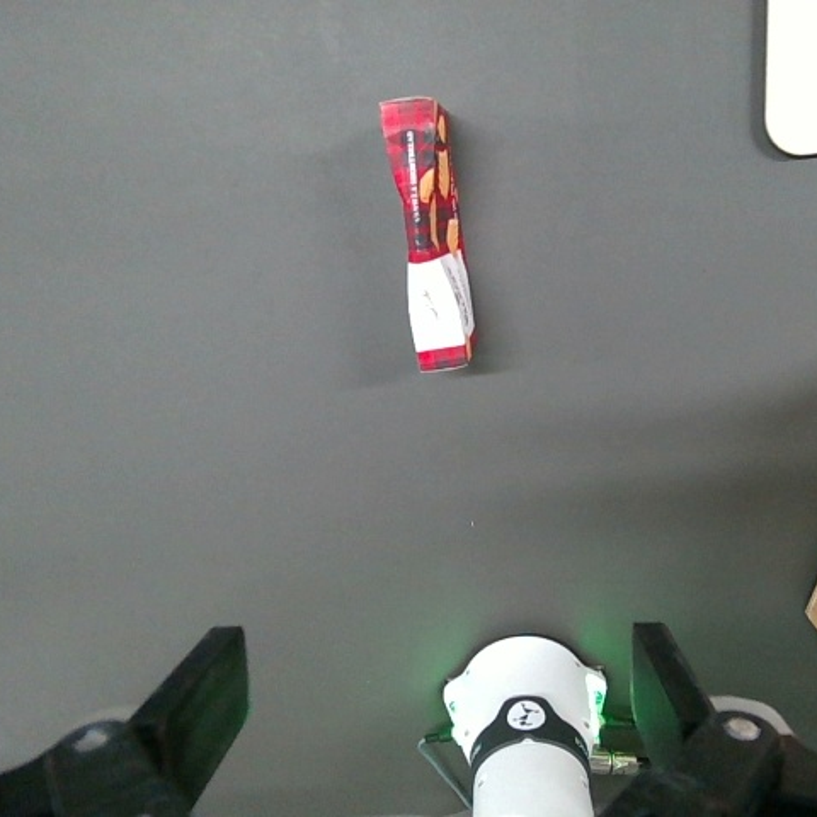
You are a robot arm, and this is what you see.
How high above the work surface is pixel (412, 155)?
Around 0.101 meters
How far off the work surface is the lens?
Around 0.642 meters
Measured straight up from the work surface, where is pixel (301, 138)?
Around 0.000 meters
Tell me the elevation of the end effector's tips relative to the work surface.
Around 0.503 meters
